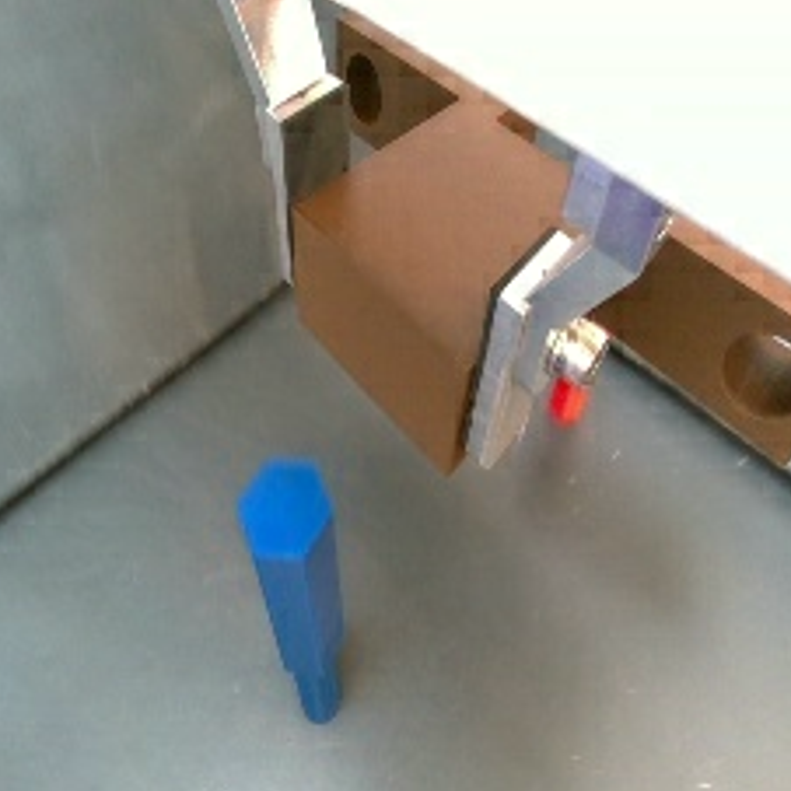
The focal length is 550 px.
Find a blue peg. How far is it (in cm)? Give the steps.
Pixel: (299, 596)
Opposite edges: (267, 601), (337, 579)
Size in the image = sqrt((337 - 267)^2 + (601 - 579)^2) = 73 px
True size: about 1.8 cm
Depth = focal length * true size / size in the image = 550 * 1.8 / 73 = 13.6 cm
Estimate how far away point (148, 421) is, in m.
0.272
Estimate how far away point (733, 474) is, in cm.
24.9
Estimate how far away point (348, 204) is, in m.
0.154
